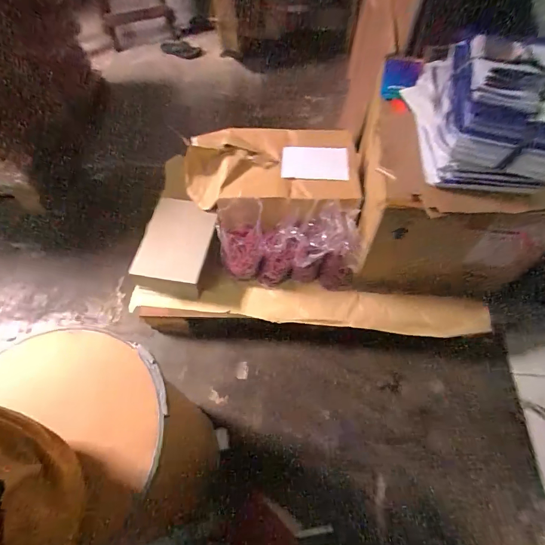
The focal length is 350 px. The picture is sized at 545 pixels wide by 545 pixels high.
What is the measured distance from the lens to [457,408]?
1.072 metres

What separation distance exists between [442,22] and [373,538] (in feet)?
4.512

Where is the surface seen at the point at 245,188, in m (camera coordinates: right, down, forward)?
(-0.088, -0.273, 1.153)

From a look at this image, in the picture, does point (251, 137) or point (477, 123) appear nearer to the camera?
point (477, 123)

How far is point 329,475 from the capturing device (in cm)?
101.3

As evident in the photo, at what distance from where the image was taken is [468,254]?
0.906 m

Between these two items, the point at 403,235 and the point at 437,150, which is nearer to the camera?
the point at 437,150

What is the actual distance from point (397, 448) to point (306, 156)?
0.958m

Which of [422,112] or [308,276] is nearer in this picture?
[422,112]

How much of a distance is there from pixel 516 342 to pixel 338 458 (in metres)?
0.683

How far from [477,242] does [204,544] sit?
1.060 m

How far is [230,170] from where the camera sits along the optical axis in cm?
115.4

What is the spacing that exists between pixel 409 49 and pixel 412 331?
2.813ft

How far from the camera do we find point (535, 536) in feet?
3.040

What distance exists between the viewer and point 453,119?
0.662m

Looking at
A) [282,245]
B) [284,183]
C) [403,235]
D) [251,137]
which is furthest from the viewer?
[251,137]

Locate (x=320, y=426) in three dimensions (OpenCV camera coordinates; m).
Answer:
(0.147, 0.471, 1.086)

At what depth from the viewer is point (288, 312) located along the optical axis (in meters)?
1.092

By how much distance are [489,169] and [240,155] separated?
70.5cm

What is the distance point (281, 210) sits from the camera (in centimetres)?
113.8

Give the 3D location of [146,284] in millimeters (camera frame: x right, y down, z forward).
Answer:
(-462, 43, 1302)

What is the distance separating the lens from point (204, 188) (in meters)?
1.164

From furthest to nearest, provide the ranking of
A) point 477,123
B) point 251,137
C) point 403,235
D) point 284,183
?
point 251,137 → point 284,183 → point 403,235 → point 477,123
